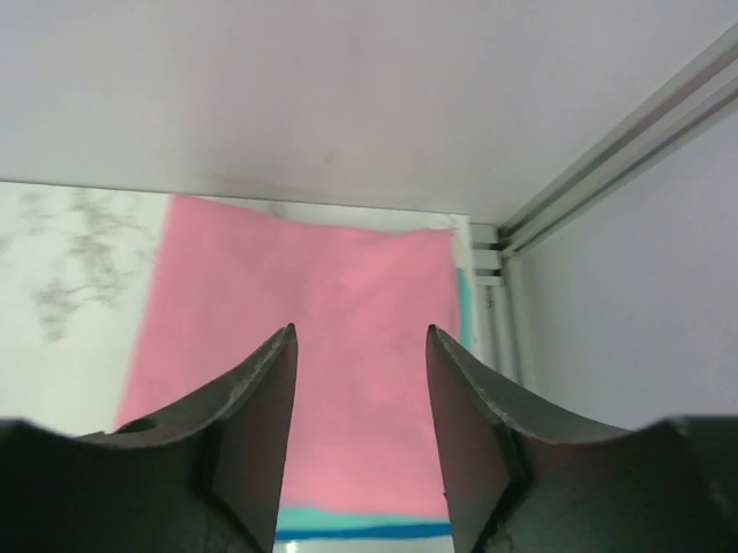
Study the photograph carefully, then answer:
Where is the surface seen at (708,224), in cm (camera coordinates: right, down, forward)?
(21.7, -3.4, 28.4)

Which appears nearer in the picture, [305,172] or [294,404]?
[294,404]

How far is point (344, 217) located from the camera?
44.3 cm

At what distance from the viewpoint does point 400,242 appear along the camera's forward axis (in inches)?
15.36

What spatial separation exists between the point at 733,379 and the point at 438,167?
0.824 ft

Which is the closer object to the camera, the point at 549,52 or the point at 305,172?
the point at 549,52

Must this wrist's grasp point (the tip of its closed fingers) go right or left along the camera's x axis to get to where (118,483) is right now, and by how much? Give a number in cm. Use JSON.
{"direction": "left", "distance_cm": 2.5}

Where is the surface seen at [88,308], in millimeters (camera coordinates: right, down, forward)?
(-229, 25, 367)

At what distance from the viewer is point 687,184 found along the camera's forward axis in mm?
299

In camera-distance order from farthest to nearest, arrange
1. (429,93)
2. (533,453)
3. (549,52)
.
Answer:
(429,93), (549,52), (533,453)

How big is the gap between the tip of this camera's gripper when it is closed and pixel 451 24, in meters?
0.195

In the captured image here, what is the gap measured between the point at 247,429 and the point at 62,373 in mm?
341

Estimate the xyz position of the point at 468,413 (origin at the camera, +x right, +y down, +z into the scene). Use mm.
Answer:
(20, 27, 89)

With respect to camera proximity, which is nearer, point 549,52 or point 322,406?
point 549,52

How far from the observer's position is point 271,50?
0.263 metres

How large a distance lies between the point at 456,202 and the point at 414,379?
0.188m

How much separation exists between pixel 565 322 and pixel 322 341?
0.754ft

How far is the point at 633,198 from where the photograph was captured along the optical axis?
34.3cm

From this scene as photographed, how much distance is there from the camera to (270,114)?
317mm

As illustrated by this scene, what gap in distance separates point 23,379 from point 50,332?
0.127 feet

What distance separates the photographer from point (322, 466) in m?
0.315

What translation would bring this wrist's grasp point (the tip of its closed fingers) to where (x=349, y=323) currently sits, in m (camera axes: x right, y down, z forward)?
(-0.012, 0.015, 0.210)

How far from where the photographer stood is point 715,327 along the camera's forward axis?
27.7 centimetres

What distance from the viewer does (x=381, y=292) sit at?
0.372 m

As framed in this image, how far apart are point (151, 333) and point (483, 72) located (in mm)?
286

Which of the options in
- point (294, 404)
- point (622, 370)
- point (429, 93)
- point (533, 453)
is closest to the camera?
point (533, 453)

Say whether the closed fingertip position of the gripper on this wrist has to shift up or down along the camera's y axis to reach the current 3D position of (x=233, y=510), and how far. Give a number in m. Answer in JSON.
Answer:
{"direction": "down", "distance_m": 0.020}
